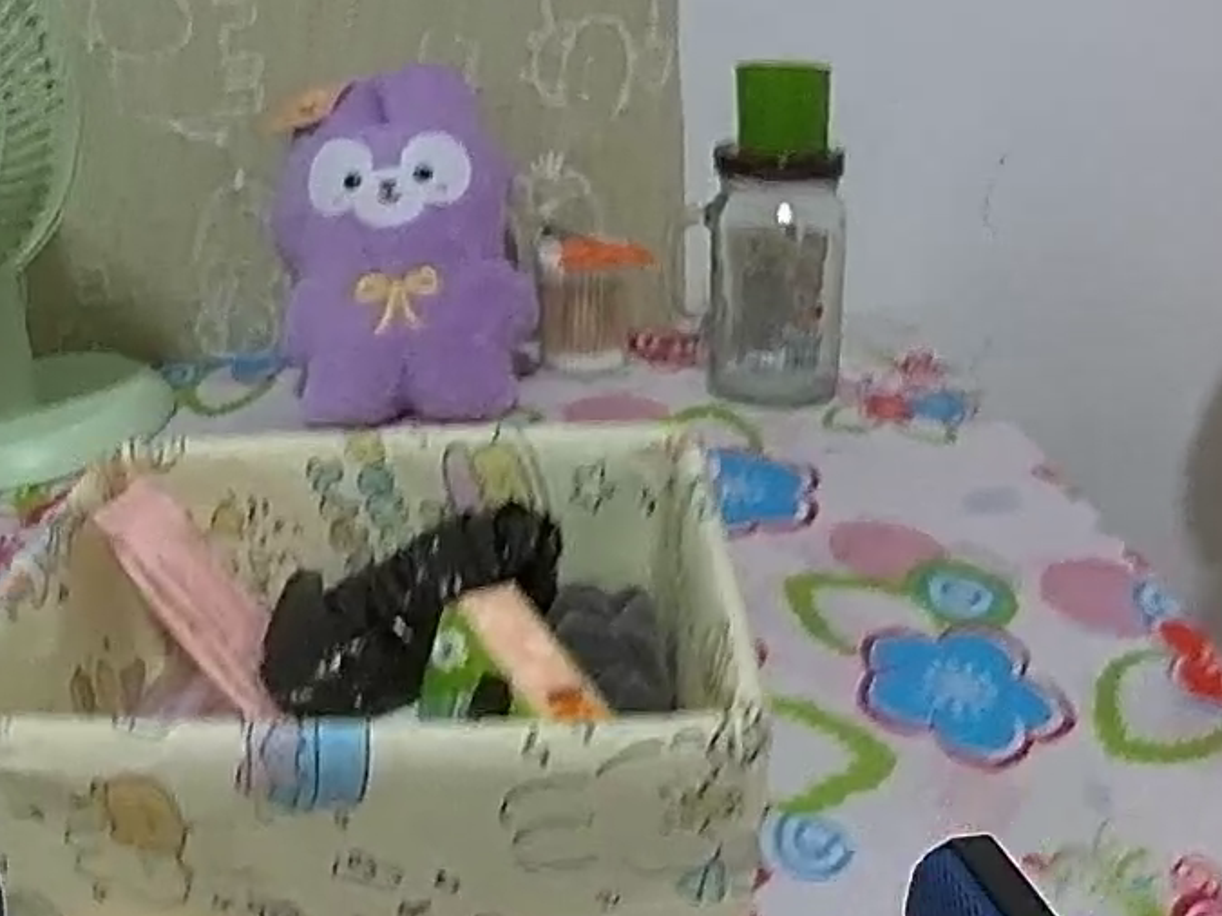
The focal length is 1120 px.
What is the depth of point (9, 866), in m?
0.25
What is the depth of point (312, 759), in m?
0.22
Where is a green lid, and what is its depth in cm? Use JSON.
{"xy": [784, 111], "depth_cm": 53.1}
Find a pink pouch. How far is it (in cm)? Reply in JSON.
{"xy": [181, 583], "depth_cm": 34.0}
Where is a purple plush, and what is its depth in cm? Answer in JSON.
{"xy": [395, 247], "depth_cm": 58.3}
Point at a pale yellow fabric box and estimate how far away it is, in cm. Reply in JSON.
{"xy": [350, 826], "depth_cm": 23.0}
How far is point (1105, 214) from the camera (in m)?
0.68
